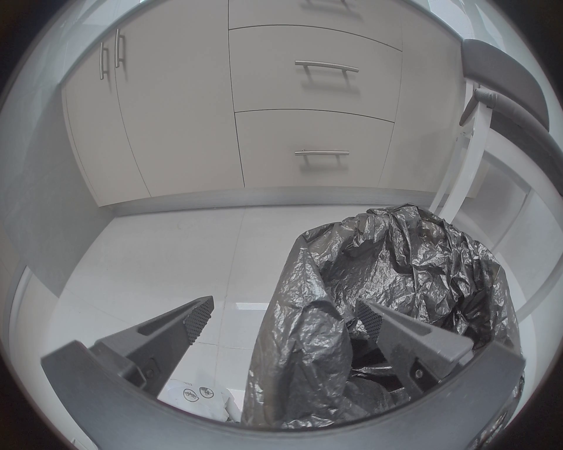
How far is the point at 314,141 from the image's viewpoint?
37.7 centimetres

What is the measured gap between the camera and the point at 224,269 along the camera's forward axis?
1.203ft

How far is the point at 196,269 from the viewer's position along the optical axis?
0.363 meters

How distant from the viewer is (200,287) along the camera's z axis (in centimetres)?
32.5

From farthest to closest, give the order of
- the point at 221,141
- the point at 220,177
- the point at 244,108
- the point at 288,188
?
the point at 288,188 → the point at 220,177 → the point at 221,141 → the point at 244,108

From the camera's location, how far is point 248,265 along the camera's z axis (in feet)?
1.240

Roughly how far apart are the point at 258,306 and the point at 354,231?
10.80 inches

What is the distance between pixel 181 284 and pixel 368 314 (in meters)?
0.409

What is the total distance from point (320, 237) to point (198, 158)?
1.457 feet

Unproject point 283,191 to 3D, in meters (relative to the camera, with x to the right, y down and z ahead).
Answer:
(0.008, -0.120, 0.534)

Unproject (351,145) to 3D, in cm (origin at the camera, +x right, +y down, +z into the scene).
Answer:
(20.1, -22.9, 38.1)

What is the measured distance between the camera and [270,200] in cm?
56.2

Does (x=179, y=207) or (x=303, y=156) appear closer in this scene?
(x=303, y=156)

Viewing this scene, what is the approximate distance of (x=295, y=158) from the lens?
1.343 ft

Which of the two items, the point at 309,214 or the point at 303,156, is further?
the point at 309,214

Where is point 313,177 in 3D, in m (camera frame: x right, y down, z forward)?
(0.100, -0.146, 0.449)

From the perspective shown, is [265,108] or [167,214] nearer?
[265,108]

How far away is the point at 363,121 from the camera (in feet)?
1.097

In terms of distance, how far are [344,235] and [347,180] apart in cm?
42.1

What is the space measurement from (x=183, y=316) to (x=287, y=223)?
0.448 meters

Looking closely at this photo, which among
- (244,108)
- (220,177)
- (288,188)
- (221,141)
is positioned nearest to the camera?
(244,108)

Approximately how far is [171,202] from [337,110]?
67.0 cm

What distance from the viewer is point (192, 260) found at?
38.5cm
